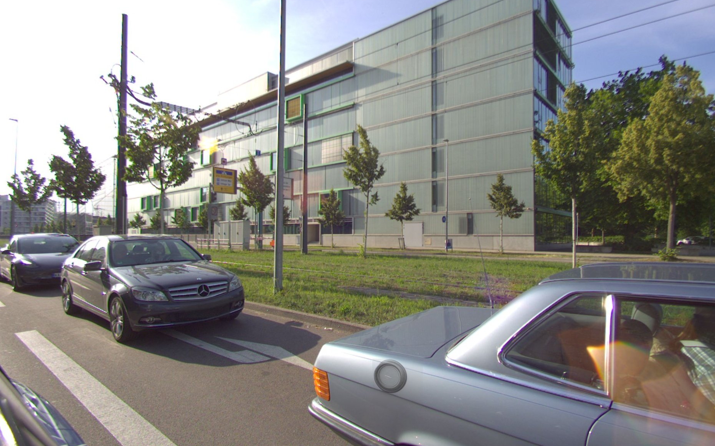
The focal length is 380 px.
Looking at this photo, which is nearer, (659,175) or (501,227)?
(659,175)

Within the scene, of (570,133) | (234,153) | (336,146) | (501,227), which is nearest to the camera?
(570,133)

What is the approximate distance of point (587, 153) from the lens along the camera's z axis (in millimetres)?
13121

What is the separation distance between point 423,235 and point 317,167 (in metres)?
19.1

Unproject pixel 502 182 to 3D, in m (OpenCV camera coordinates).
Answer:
(11.91, -3.22, 31.60)

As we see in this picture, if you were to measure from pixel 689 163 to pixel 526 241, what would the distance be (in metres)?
15.1

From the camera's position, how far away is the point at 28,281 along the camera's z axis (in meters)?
9.35

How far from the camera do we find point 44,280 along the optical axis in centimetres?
955

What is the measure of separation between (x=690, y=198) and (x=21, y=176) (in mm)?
49363

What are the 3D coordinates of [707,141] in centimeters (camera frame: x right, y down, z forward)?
(1939, -437, 2158)

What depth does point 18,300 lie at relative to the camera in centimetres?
830

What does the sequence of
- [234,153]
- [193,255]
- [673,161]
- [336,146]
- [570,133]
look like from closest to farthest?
1. [193,255]
2. [570,133]
3. [673,161]
4. [336,146]
5. [234,153]

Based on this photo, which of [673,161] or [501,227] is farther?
[501,227]

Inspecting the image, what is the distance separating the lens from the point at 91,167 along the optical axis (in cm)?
1931

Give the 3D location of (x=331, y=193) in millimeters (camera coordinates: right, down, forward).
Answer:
(-3005, -3375, 44364)

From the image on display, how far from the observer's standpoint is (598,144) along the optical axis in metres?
13.4

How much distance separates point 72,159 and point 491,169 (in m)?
33.4

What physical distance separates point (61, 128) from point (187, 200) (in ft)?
209

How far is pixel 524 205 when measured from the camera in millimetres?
30832

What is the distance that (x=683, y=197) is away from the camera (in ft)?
81.4

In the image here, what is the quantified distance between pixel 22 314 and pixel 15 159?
105 feet

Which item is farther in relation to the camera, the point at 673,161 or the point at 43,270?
the point at 673,161

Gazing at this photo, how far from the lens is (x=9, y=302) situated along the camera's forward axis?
8076 mm
